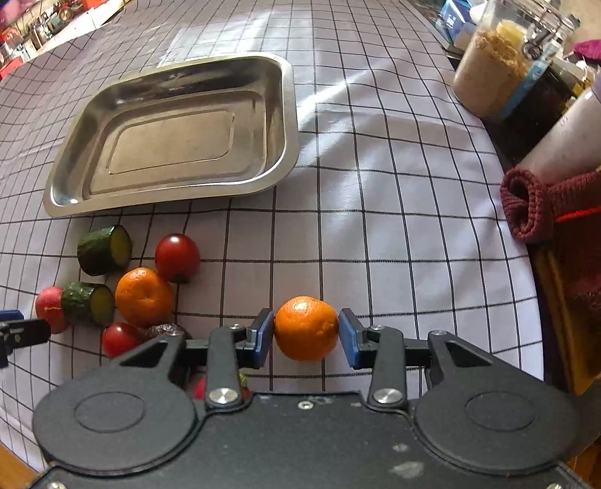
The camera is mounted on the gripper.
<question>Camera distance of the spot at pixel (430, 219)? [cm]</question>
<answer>22.5 cm.</answer>
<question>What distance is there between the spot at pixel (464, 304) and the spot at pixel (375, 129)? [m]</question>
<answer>Looks like 0.182 m.</answer>
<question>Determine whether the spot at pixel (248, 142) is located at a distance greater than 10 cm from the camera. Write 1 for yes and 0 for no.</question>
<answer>1</answer>
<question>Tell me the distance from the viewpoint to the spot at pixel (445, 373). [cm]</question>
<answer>I'd say 6.3 cm.</answer>
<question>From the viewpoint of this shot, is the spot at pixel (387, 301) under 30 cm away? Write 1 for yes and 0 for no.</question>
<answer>1</answer>
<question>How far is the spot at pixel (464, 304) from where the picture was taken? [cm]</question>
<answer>About 20.1 cm.</answer>
